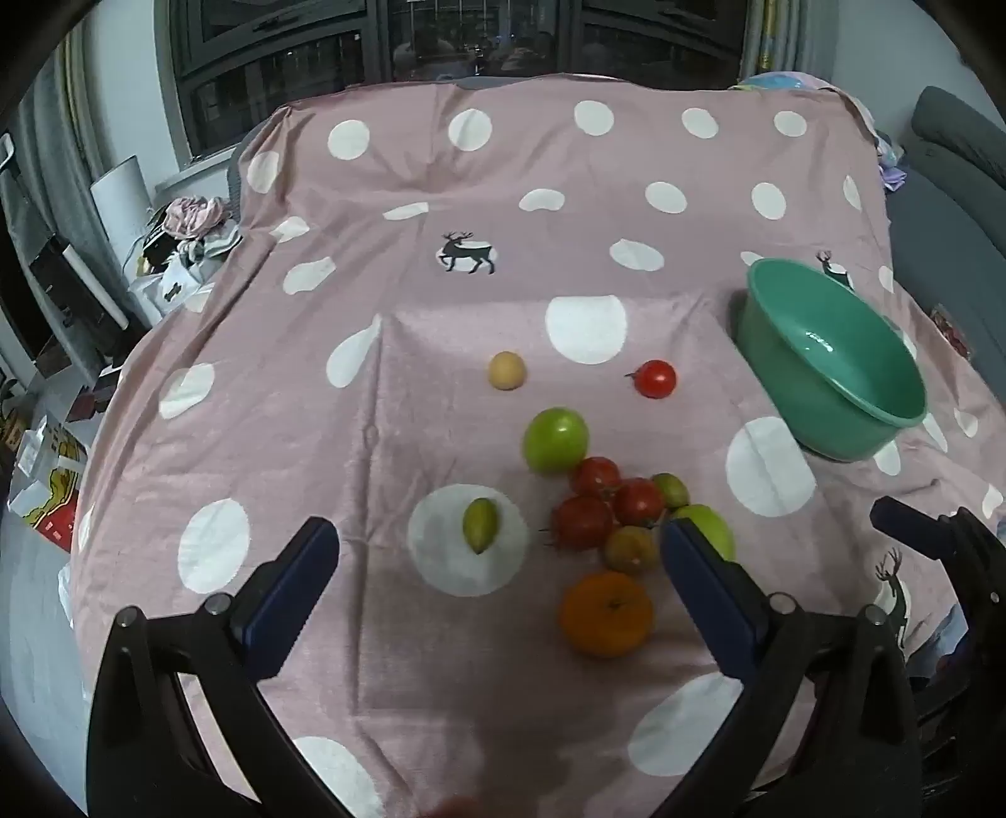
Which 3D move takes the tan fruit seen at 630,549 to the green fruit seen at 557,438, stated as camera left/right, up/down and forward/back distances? 36 millimetres left, 56 millimetres up and 25 millimetres forward.
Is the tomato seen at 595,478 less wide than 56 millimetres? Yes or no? Yes.
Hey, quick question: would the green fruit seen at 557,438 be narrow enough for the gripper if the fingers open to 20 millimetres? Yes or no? No.
